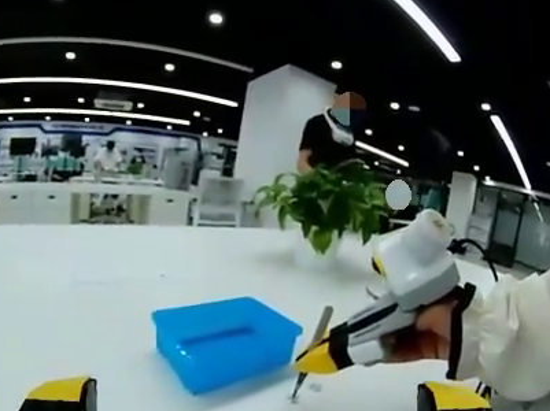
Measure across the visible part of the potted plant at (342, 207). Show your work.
Physical span ≈ 32.7 cm
Opposite edges: (278, 220), (385, 199)
Span in pixels = √((385 - 278)² + (220 - 199)²) = 109 px
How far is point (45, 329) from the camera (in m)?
0.322
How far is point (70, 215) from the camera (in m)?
2.224
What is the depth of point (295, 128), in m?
3.174
